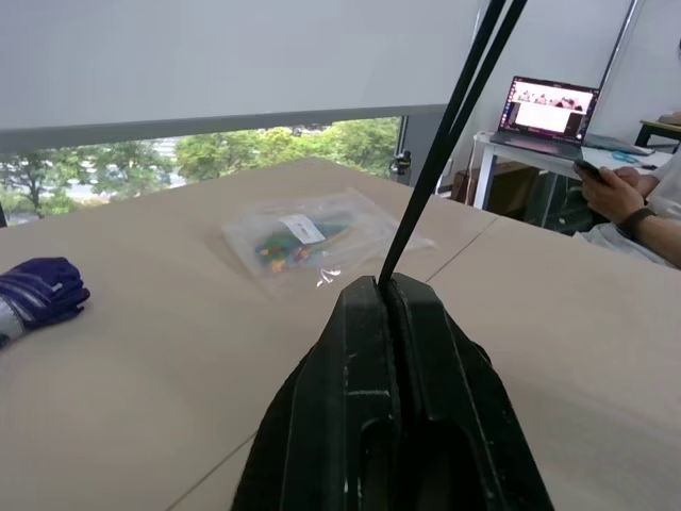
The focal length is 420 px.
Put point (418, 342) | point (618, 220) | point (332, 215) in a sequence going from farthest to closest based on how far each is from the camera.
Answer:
point (618, 220) > point (332, 215) > point (418, 342)

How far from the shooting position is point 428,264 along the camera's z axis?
0.464m

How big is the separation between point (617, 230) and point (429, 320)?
976 millimetres

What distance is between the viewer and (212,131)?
2.636ft

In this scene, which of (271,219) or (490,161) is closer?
(271,219)

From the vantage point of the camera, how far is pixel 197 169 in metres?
0.866

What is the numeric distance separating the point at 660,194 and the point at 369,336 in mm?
1074

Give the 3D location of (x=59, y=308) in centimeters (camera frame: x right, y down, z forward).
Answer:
(-20.2, 3.6, 29.9)

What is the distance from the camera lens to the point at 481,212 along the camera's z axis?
0.651 meters

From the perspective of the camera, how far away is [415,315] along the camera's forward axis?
7.2cm

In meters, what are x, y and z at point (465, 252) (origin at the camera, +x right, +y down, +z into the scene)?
(0.151, -0.007, 0.507)

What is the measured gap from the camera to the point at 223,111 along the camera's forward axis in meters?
0.805

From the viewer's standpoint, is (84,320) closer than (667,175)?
Yes

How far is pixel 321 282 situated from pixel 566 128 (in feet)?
4.501

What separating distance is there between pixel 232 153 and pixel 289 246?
580 mm

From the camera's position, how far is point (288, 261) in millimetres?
413

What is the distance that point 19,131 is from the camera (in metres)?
0.541

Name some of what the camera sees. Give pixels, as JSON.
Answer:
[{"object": "clear plastic bag", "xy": [310, 235]}]
